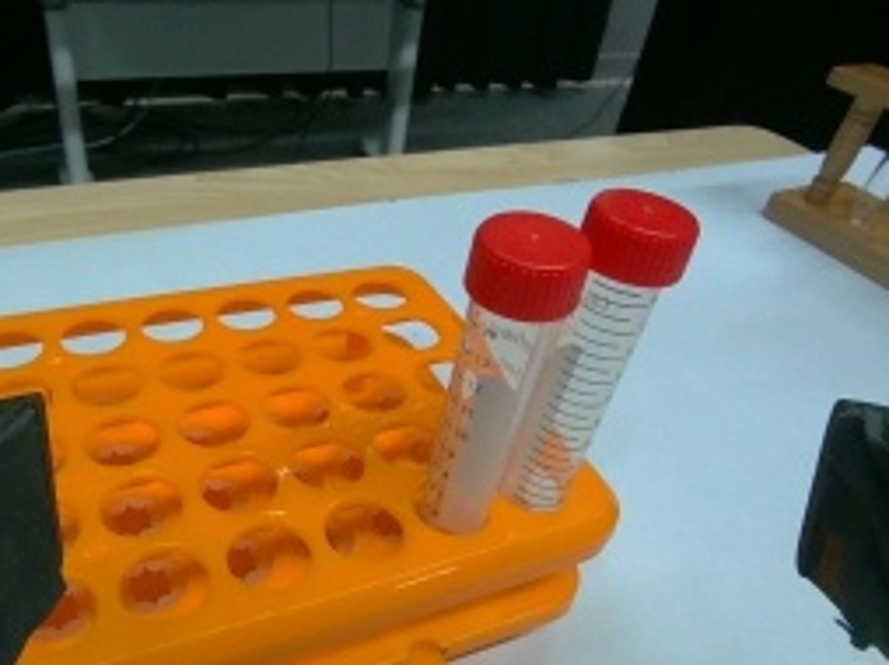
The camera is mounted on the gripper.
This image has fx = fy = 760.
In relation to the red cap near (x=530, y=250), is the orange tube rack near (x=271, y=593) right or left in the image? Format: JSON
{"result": "left"}
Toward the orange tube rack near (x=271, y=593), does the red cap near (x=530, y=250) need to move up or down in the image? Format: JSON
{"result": "down"}
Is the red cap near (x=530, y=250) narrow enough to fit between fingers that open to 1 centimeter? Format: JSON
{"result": false}
